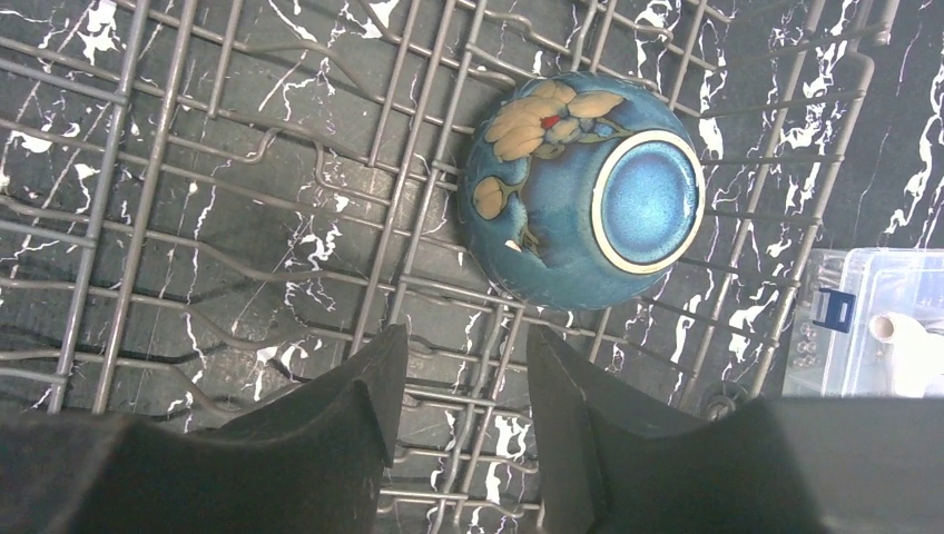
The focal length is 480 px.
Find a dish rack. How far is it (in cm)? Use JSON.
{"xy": [237, 132], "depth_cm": 21.3}
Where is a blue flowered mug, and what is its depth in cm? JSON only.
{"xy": [581, 184], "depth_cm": 19.4}
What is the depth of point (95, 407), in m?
0.21
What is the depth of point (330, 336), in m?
0.24
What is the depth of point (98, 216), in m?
0.20
